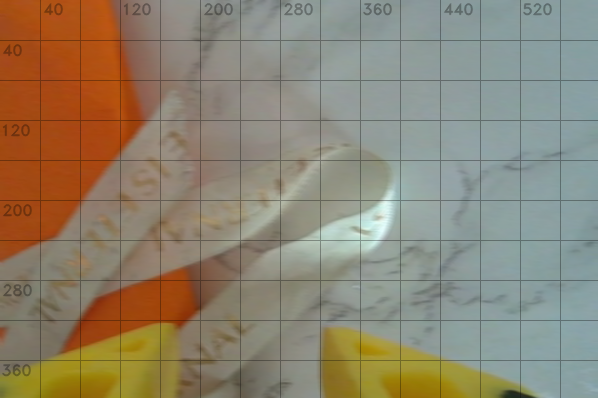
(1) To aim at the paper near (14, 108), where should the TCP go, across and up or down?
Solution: Adjust 87 mm to the left and 28 mm up.
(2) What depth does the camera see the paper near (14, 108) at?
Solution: I'd say 161 mm.
